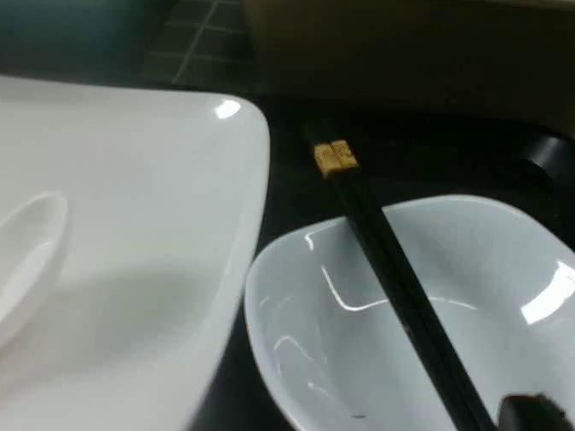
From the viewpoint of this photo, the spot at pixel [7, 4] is 386 mm away.
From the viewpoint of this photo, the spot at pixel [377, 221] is 284 mm away.
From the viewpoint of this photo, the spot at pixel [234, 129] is 359 mm away.
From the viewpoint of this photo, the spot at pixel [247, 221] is 310 mm away.
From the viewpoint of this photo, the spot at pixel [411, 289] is 259 mm away.
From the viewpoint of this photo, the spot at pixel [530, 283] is 277 mm away.
